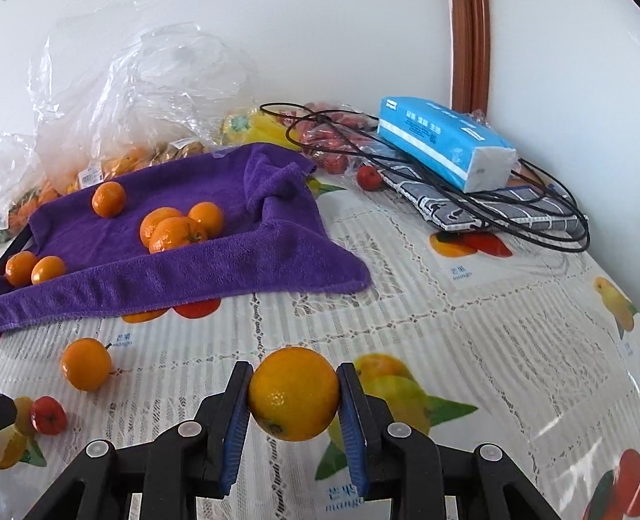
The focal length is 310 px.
Question: So is pixel column 362, row 404 further from the camera than 5.6 centimeters, would you say? (yes/no)
Answer: yes

Question: So how far away from us is pixel column 186, row 203 in this picture?
Answer: 31.1 centimeters

Question: Of pixel column 364, row 132 and pixel column 365, row 507, which lies nearer to the camera?
Answer: pixel column 365, row 507

